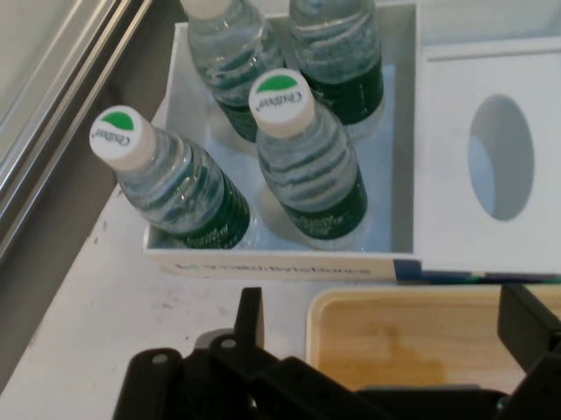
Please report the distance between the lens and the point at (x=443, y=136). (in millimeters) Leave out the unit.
363

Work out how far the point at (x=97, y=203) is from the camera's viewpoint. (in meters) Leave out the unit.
0.657

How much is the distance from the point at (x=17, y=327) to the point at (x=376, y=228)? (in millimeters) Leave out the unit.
420

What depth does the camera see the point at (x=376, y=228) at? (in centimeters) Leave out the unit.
43.1

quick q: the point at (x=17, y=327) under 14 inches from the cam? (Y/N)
N

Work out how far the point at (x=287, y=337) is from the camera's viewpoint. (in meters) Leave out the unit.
0.423

